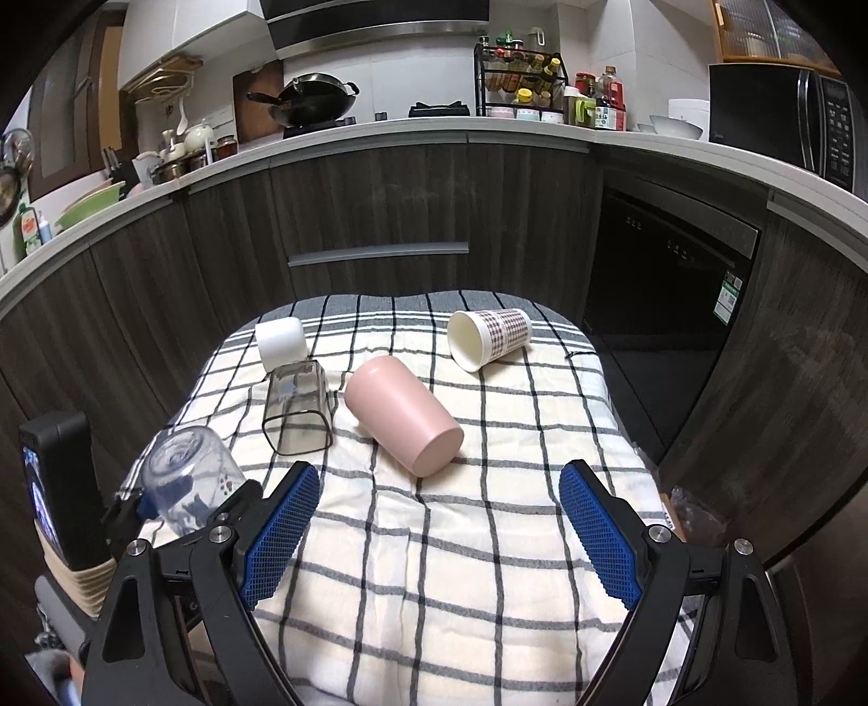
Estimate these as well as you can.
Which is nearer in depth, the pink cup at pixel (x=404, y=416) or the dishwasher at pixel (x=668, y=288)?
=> the pink cup
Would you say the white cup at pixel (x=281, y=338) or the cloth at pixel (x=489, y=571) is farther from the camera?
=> the white cup
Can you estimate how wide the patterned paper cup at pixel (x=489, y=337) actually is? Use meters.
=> 0.062 meters
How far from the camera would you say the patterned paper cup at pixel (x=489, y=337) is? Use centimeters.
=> 37.9 centimeters
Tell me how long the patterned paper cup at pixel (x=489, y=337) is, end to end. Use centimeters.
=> 10.7 centimeters
